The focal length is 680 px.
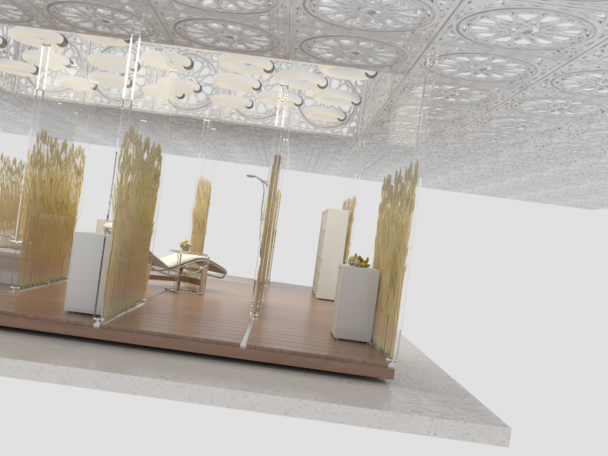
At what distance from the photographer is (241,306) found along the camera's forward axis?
333 inches

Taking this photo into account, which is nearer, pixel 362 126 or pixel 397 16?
pixel 397 16

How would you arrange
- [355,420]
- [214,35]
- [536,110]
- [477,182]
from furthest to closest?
1. [477,182]
2. [536,110]
3. [214,35]
4. [355,420]

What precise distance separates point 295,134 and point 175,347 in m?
7.40

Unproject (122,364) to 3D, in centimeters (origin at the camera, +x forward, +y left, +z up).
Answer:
(501, 135, -102)

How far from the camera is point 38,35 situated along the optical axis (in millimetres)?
8396

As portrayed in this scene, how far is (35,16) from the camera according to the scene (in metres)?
6.75

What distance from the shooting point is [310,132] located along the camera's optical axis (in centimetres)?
1213

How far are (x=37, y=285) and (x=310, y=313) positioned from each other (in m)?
3.35

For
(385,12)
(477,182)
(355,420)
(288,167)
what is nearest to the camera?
(355,420)

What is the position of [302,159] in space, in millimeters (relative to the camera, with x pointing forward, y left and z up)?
(16340, 50, 1643)

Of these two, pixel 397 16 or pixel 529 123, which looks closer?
pixel 397 16

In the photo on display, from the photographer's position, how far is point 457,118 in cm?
920

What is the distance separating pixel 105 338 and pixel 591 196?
13.6 meters

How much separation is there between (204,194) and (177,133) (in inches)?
143

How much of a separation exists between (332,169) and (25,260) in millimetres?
11332

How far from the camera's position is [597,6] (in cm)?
484

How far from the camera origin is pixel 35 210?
282 inches

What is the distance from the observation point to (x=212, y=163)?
466 inches

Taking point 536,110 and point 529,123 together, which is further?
point 529,123

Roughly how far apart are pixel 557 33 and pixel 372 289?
279 cm

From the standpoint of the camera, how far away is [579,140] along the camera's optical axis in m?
9.70

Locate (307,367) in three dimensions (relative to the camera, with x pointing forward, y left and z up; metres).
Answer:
(5.66, -0.03, -1.16)
